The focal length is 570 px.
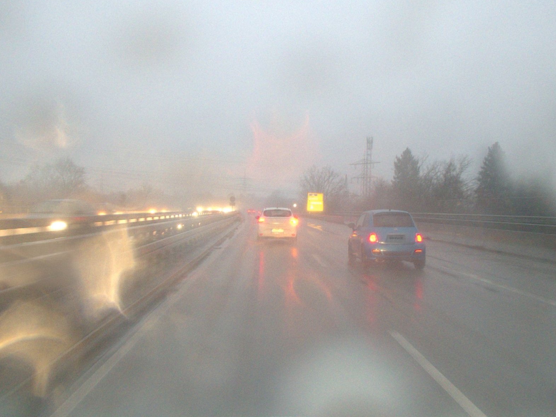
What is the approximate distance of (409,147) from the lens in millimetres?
13668

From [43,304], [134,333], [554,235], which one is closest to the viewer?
[43,304]

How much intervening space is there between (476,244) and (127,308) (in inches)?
343

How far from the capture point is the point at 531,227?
2353 centimetres

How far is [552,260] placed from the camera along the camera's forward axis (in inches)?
677

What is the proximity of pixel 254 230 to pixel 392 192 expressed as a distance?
33.9ft

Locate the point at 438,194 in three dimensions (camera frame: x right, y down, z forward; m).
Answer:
(3.87, -0.32, 13.84)

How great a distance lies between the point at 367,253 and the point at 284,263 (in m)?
9.83

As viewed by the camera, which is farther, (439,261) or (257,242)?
(257,242)

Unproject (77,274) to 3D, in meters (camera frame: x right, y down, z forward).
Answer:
(-2.54, 0.79, 7.25)

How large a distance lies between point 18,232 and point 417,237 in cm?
877

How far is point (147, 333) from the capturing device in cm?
699

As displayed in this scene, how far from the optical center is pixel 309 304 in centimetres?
911

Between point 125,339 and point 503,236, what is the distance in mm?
18539

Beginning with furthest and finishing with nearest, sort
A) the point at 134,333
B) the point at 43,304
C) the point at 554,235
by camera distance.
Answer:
the point at 554,235 > the point at 134,333 > the point at 43,304

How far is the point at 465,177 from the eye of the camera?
1364 cm

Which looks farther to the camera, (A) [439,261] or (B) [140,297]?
(A) [439,261]

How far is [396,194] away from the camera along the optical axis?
45.4 feet

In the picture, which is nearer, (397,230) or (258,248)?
(397,230)

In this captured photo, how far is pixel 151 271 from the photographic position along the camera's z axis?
12.4 meters

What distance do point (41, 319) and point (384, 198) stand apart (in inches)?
350

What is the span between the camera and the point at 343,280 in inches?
543

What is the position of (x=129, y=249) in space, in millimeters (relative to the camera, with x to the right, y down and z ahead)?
(-2924, 770, 11290)
